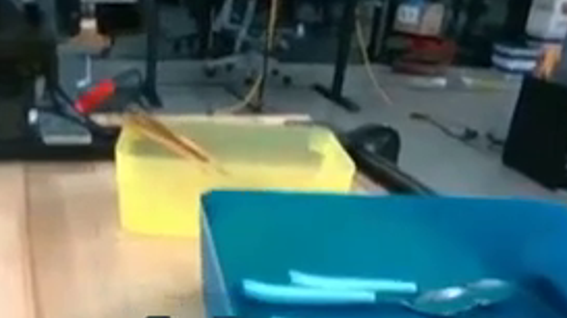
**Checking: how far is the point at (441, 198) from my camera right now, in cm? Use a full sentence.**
The distance from the camera to the point at (441, 198) is 49.4 centimeters.

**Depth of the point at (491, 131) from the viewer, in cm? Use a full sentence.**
The point at (491, 131) sits 442.7 centimeters from the camera.

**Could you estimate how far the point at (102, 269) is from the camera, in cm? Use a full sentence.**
From the viewpoint of this photo, the point at (102, 269) is 46.4 centimeters away.

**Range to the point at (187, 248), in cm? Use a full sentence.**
By my estimate, the point at (187, 248) is 51.7 centimeters from the camera.

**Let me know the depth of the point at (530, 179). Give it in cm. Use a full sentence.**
The picture puts the point at (530, 179) at a depth of 365.1 centimeters.

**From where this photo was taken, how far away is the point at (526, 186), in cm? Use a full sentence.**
The point at (526, 186) appears at a camera distance of 357.0 centimeters.

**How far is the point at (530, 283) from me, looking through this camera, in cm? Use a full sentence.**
The point at (530, 283) appears at a camera distance of 50.7 centimeters.

